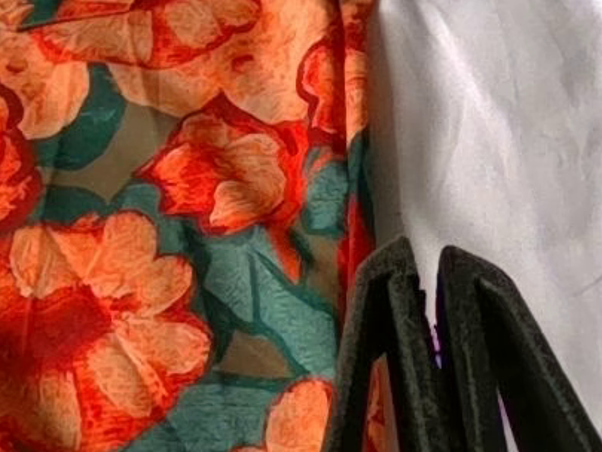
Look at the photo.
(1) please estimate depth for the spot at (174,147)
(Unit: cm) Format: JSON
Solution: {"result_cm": 37}
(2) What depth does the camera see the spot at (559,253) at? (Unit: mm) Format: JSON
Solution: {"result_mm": 336}
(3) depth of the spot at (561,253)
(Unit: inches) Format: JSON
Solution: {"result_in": 13}
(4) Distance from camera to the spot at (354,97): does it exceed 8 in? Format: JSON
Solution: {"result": true}
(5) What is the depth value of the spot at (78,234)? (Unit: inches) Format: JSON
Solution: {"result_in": 14}
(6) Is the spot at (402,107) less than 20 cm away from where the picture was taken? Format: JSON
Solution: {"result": false}
